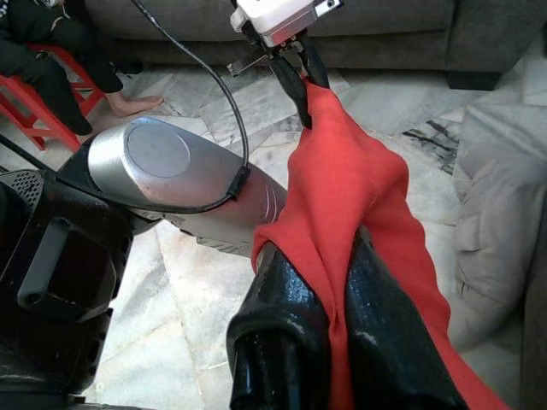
Question: Find the difference in distance from the camera, the spot at pixel (x=197, y=274) versus the pillow located at (x=500, y=231). Measure in cm.
Answer: 40.4 cm

Question: Which is closest to the camera between the spot at pixel (x=513, y=121) and the spot at pixel (x=179, y=158)?
Answer: The spot at pixel (x=179, y=158)

Question: What's the distance to the spot at pixel (x=329, y=327) from the camera position in cm?
Answer: 5.9 cm

